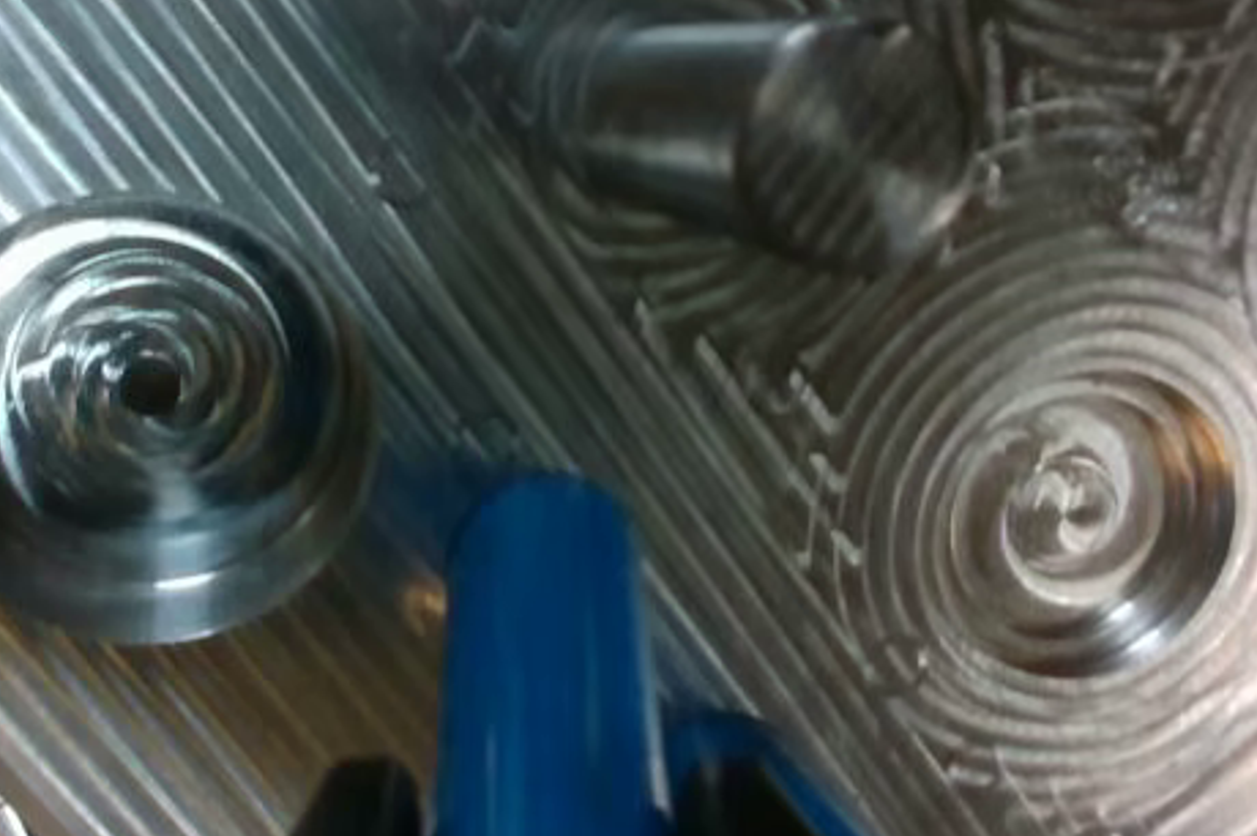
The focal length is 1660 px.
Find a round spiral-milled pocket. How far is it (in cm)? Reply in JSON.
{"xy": [143, 427], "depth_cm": 15.2}
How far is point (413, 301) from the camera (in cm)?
15.0
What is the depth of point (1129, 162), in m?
0.16
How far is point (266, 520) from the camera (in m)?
0.15
